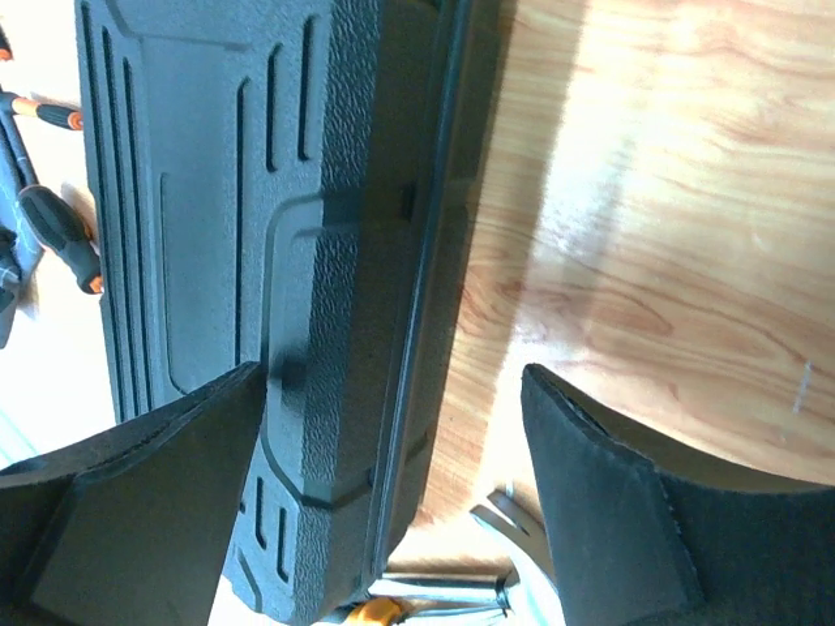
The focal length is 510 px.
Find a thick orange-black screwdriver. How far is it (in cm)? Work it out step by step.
Location: (61, 231)
Edge pixels: (53, 249), (83, 222)
Apparent size = √((83 - 53)² + (249 - 222)²) = 40 px
True size ≈ 2.7 cm
Distance = focal length × true size / apparent size = 510 × 2.7 / 40 = 34.4 cm
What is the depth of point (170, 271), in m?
0.175
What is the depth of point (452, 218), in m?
0.155
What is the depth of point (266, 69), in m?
0.120
